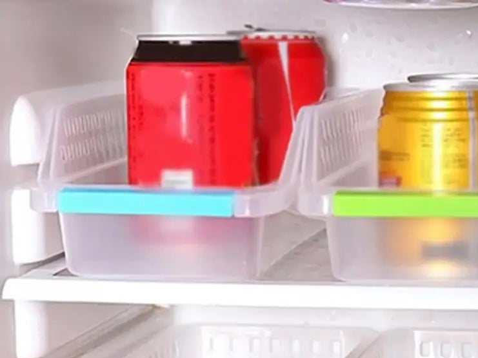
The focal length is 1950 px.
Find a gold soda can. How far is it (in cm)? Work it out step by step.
Location: (440, 160)
Opposite edges: (420, 275), (453, 79)
Size in the image = sqrt((453 - 420)^2 + (275 - 79)^2) = 199 px
Physical size ≈ 10.4 cm
Distance = focal length * physical size / size in the image = 1950 * 10.4 / 199 = 101.9 cm
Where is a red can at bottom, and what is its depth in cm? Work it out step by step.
Location: (190, 122)
Opposite edges: (182, 240), (194, 37)
Size in the image = sqrt((194 - 182)^2 + (240 - 37)^2) = 203 px
Physical size ≈ 10.7 cm
Distance = focal length * physical size / size in the image = 1950 * 10.7 / 203 = 102.8 cm
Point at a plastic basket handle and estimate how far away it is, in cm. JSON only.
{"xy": [426, 205], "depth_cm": 99.1}
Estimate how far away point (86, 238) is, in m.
1.03
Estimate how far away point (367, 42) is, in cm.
126.6
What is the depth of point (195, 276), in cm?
102.9
